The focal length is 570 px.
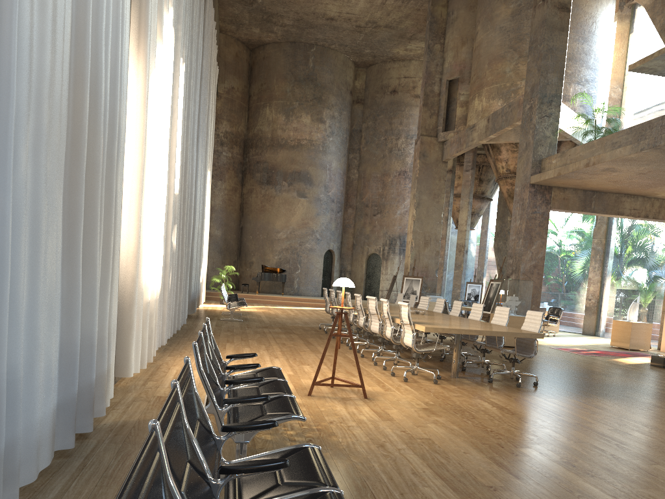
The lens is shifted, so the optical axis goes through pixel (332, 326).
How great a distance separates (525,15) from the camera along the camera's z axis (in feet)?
54.2

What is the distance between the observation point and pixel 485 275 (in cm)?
2508

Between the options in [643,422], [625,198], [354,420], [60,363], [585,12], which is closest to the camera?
[60,363]

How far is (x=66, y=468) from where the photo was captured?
348 cm

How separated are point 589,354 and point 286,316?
8.57 meters

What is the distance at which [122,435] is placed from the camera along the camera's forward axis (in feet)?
13.8

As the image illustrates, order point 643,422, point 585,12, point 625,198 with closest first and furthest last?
point 643,422
point 625,198
point 585,12

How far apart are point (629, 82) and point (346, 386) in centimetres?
3715

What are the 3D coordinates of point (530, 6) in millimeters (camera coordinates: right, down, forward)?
(5694, -9226, 16434)

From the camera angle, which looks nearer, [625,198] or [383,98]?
[625,198]

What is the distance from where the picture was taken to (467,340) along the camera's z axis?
874cm

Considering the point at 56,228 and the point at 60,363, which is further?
the point at 60,363

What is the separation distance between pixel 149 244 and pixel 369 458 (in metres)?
3.79

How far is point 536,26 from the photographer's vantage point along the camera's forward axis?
540 inches

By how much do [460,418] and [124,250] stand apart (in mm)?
3773

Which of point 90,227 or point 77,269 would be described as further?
point 90,227

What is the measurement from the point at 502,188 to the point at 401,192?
8768mm

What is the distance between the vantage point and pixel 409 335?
7621 mm

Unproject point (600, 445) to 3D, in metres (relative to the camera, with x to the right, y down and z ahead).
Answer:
(2.32, 1.03, 4.95)

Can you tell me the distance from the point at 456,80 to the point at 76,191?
67.6 feet

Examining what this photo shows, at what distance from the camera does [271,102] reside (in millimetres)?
25774

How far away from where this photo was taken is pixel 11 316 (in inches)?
103

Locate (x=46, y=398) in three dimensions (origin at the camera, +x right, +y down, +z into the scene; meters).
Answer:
(-1.58, 0.40, 3.15)
